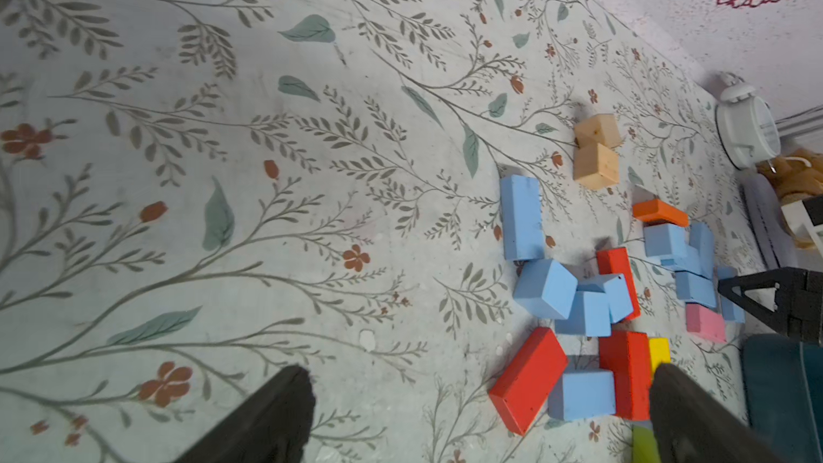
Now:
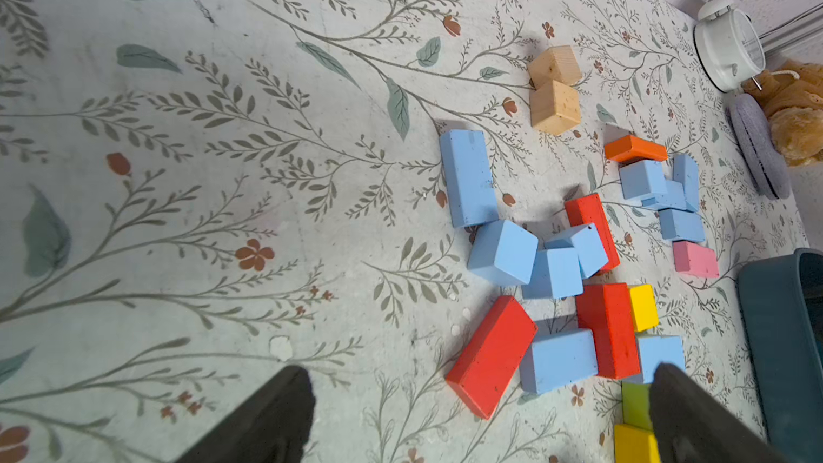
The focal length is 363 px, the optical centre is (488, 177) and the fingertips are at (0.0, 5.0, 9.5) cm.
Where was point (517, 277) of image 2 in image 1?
[559, 311]
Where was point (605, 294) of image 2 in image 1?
[628, 340]
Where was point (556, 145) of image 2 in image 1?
[592, 199]
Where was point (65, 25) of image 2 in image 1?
[248, 56]
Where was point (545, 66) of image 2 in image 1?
[591, 129]
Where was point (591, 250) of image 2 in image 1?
[619, 298]
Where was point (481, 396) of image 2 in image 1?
[518, 414]
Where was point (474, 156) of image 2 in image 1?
[529, 199]
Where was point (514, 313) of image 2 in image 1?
[550, 344]
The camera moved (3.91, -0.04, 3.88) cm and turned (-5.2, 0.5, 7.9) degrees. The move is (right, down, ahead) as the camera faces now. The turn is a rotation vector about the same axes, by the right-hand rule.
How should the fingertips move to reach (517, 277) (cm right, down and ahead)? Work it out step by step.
Match in image 1: (559, 311)
Lens distortion: small
Without the rotation = (559, 311) rotated by (5.2, -0.5, -7.9) degrees = (569, 264)
Parallax in x = 569 - 517 = 52 px
Pixels from centre = 569 - 488 = 81 px
Depth = (focal length × move right - pixels from centre × move ahead) / parallax = (363 × 3.91 - 81 × 3.88) / 52 = (1419.33 - 314.28) / 52 = 1105.05 / 52 = 21.3 cm
Right of the camera ≈ 1.7 cm
Down from the camera ≈ 5.5 cm
From the fingertips = (right, down, depth) - fingertips = (1.7, 5.5, 21.3) - (0.0, 5.0, 9.5) = (1.7, 0.5, 11.8) cm
Between the fingers? no
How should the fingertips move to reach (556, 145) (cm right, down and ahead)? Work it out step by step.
Match in image 1: (592, 199)
Lens distortion: small
Without the rotation = (592, 199) rotated by (5.2, -0.5, -7.9) degrees = (588, 152)
Parallax in x = 588 - 556 = 32 px
Pixels from centre = 588 - 488 = 100 px
Depth = (focal length × move right - pixels from centre × move ahead) / parallax = (363 × 3.91 - 100 × 3.88) / 32 = (1419.33 - 388) / 32 = 1031.33 / 32 = 32.2 cm
Right of the camera = (x - centre x) × depth / focal length = (556 - 488) × 32.2 / 363 = 6.0 cm
Down from the camera = (y - centre y) × depth / focal length = (145 - 177) × 32.2 / 363 = -2.8 cm
From the fingertips = (right, down, depth) - fingertips = (6.0, -2.8, 32.2) - (0.0, 5.0, 9.5) = (6.0, -7.8, 22.7) cm
Between the fingers? no
